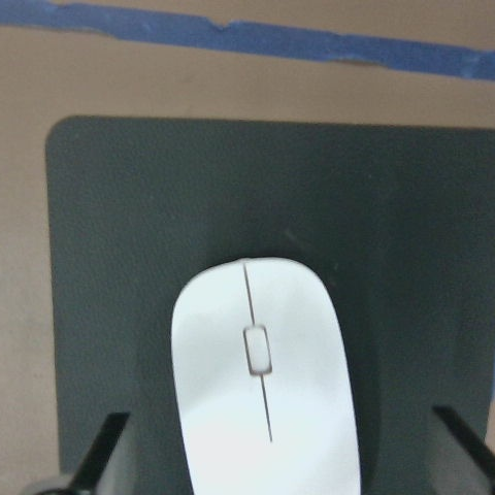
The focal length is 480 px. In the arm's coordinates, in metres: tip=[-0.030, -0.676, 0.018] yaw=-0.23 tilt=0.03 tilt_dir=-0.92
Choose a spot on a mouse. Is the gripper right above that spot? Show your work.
Mouse: pixel (260, 372)
Where the gripper would land: (277, 423)
Gap right in the picture: about -0.005 m
Gap up in the picture: about 0.018 m
Picture right, in the arm's axes = (cos(yaw), sin(yaw)) = (cos(-0.23), sin(-0.23)) = (0.974, -0.228)
Picture up, in the arm's axes = (-sin(yaw), cos(yaw)) = (0.228, 0.974)
Move = gap right * picture right + gap up * picture up = -0.005 * (0.974, -0.228) + 0.018 * (0.228, 0.974) = (-0.001, 0.019) m
New position = tip + move = (-0.030, -0.676) + (-0.001, 0.019) = (-0.031, -0.657) m
Length of the move = sqrt((-0.001)^2 + 0.019^2) = 0.019 m
Lined up (within 0.02 m)? 0.019 < 0.02, so yes
